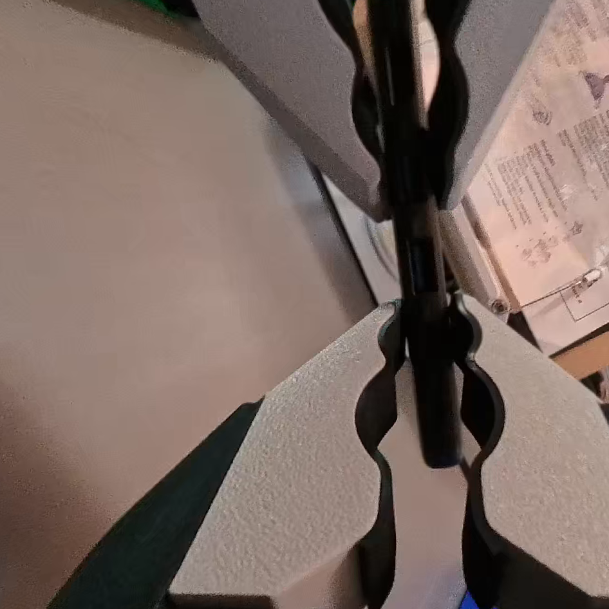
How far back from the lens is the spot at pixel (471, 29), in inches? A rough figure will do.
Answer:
About 3 inches
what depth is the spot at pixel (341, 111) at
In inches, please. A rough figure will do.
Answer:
About 4 inches
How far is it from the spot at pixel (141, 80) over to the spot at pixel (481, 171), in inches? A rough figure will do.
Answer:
About 9 inches
